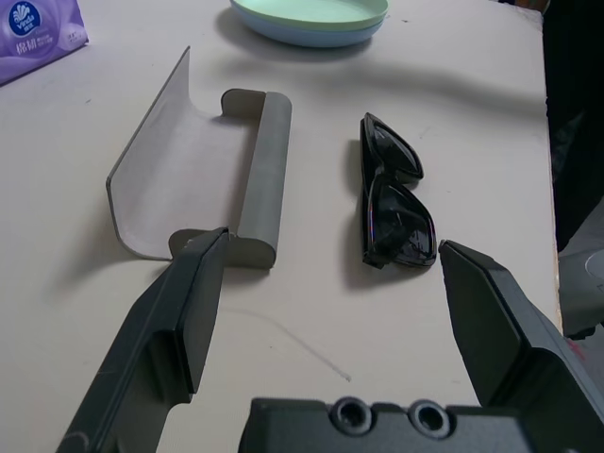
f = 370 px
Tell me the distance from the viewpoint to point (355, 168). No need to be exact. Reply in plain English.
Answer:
The distance from the camera to point (355, 168) is 29 cm.
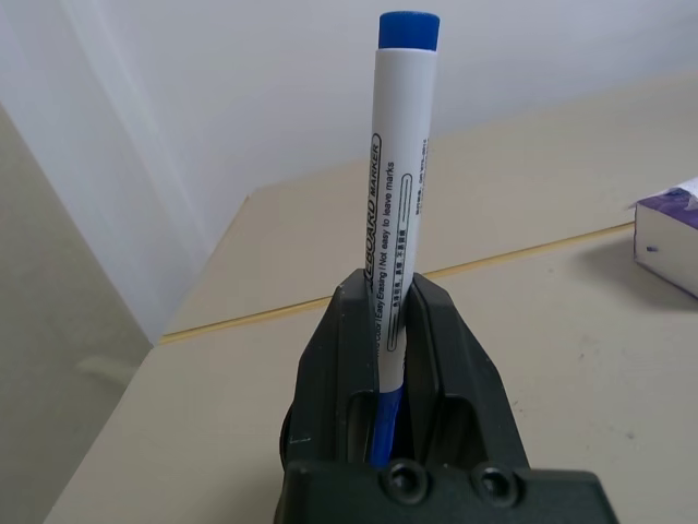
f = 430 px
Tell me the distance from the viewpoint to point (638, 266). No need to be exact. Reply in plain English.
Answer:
The distance from the camera to point (638, 266) is 38 cm.
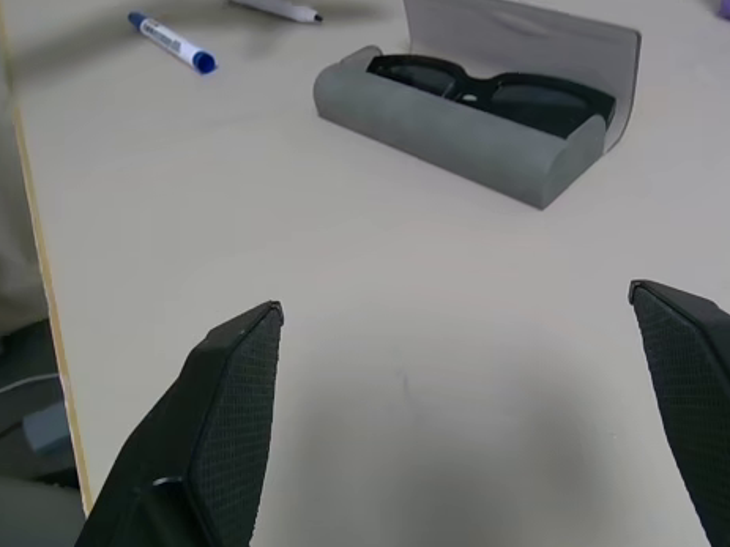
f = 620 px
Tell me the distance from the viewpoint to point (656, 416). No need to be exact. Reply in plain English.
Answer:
The distance from the camera to point (656, 416) is 20 cm.
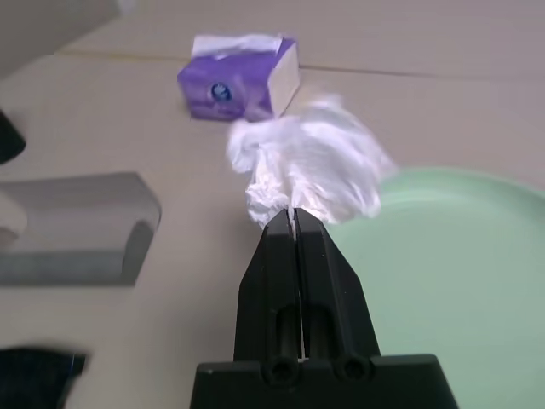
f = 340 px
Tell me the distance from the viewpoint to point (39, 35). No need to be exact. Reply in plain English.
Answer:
The distance from the camera to point (39, 35) is 108 cm.
